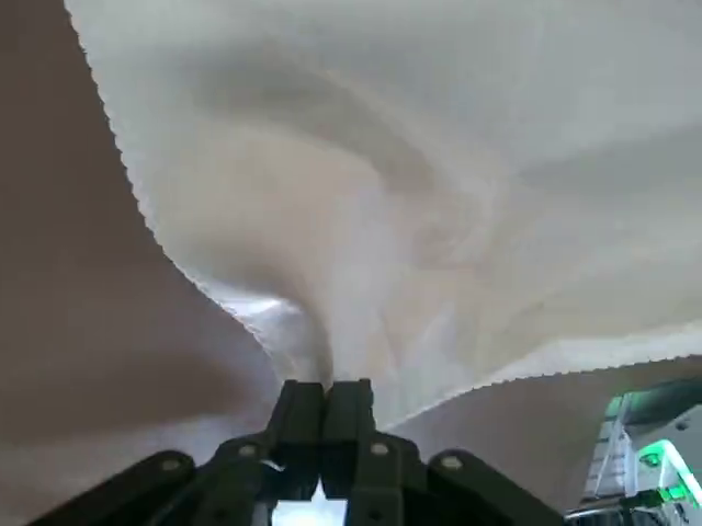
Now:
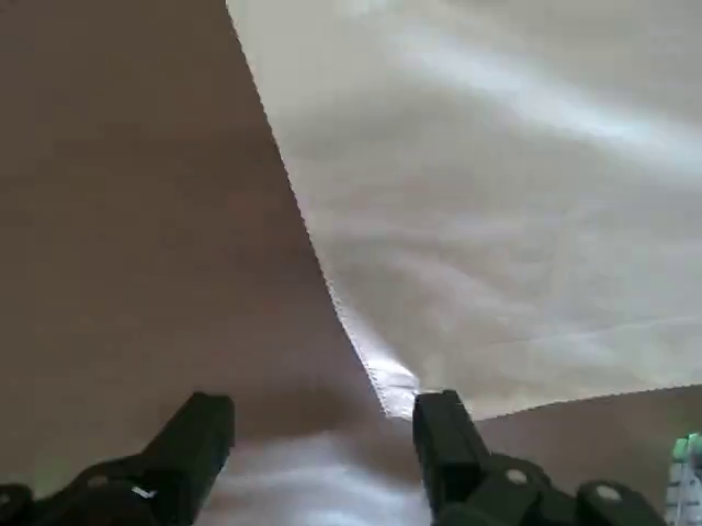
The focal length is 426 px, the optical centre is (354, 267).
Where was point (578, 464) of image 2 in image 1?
[508, 430]
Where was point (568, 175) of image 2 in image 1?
[514, 59]
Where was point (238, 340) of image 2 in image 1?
[59, 309]
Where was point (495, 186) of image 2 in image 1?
[406, 75]
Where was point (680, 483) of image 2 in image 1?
[609, 439]
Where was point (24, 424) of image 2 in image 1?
out of view
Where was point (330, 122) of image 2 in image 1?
out of view
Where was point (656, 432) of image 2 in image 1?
[593, 393]
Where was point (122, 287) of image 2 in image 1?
out of view
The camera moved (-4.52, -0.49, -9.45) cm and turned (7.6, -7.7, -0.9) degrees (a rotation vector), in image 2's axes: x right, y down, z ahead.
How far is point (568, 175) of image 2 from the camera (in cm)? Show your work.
Same point in image 1: (514, 59)
Lens distortion: small
Without the rotation = (514, 59) rotated by (-7.6, 7.7, 0.9) degrees = (575, 118)
Parallax in y = 118 - 175 = -57 px
Pixels from centre = 118 - 267 = -149 px
Depth = (focal length * move down - pixels from centre * move ahead) / parallax = (426 * (-0.49) - (-149) * (-9.45)) / (-57) = (-208.74 - 1408.05) / (-57) = -1616.79 / (-57) = 28.4 cm
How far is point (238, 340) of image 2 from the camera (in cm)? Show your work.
Same point in image 1: (59, 309)
Lens distortion: small
Without the rotation = (59, 309) rotated by (-7.6, 7.7, 0.9) degrees = (131, 358)
Parallax in x = 131 - 238 = -107 px
Pixels from centre = 131 - 354 = -223 px
Depth = (focal length * move right - pixels from centre * move ahead) / parallax = (426 * (-4.52) - (-223) * (-9.45)) / (-107) = (-1925.52 - 2107.35) / (-107) = -4032.87 / (-107) = 37.7 cm
